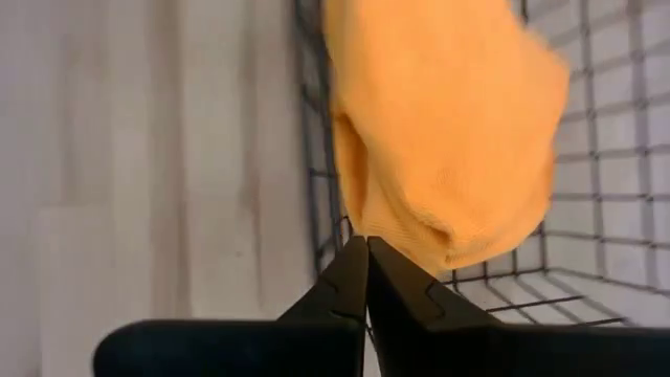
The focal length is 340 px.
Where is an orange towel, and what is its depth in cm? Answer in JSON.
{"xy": [450, 82], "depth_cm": 16.7}
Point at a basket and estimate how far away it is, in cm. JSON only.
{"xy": [582, 276], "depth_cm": 25.9}
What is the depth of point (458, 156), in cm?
16.8
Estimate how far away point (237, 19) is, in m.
0.222
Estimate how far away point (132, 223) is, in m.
0.217
